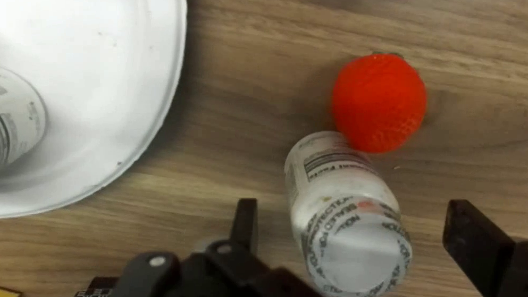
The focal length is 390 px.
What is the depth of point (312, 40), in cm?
19.2
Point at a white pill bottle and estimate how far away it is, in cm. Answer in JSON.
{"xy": [350, 234], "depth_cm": 13.8}
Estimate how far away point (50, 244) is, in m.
0.229
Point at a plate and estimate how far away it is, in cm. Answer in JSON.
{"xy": [81, 28], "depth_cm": 18.2}
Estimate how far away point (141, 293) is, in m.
0.097
